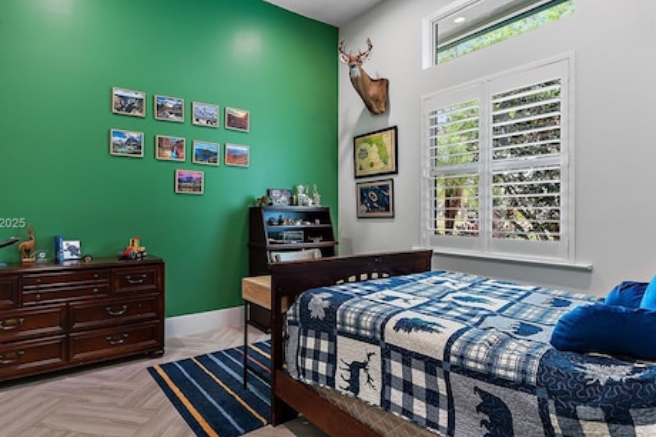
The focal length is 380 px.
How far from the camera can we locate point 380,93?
4.23 meters

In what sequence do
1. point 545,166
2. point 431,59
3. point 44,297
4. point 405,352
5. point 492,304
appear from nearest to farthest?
point 405,352, point 492,304, point 44,297, point 545,166, point 431,59

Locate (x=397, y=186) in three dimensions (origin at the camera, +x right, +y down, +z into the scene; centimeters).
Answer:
(72, -34, 419)

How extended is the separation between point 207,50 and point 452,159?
2656mm

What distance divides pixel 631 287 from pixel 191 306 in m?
3.33

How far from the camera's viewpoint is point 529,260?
3126 millimetres

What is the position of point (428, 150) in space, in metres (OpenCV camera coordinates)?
(0.98, -0.67, 3.89)

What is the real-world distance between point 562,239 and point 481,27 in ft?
6.66

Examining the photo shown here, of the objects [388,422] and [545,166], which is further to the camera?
[545,166]

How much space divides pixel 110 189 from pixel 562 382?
3417 mm

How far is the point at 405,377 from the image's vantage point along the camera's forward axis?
4.78 ft

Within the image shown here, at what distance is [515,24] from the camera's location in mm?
3374

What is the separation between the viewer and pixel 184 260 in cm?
365

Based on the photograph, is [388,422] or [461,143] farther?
[461,143]

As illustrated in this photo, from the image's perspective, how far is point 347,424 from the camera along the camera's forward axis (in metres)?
1.67

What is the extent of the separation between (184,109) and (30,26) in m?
1.31

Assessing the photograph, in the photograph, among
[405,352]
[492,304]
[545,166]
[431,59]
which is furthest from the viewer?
[431,59]

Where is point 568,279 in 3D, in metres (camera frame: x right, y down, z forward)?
(1.75, 0.45, 2.95)

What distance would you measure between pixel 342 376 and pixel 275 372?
22.3 inches

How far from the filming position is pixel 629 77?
266 cm

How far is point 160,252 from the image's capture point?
3496 millimetres

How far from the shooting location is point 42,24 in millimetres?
2921

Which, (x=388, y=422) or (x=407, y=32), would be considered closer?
(x=388, y=422)
